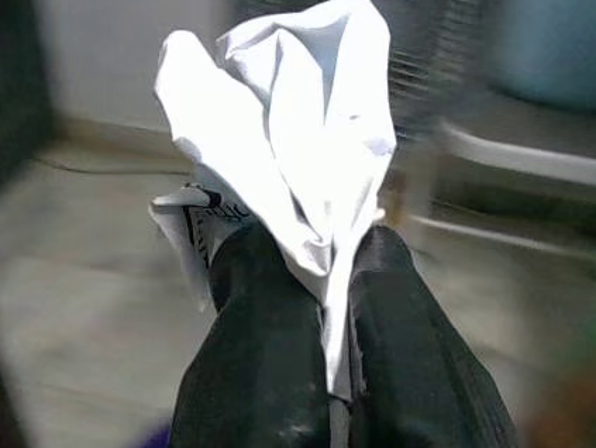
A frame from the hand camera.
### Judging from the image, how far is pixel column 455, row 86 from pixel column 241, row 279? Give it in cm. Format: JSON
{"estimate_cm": 50.5}

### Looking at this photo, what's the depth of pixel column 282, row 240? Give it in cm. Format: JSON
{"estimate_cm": 7.2}

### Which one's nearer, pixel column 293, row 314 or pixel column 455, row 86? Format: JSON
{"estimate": "pixel column 293, row 314"}

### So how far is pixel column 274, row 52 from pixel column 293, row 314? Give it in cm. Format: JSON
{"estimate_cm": 4.6}

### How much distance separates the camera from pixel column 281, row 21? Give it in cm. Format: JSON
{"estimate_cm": 9.5}

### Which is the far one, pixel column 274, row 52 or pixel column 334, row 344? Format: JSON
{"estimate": "pixel column 274, row 52"}

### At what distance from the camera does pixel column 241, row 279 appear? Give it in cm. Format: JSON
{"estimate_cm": 7.2}

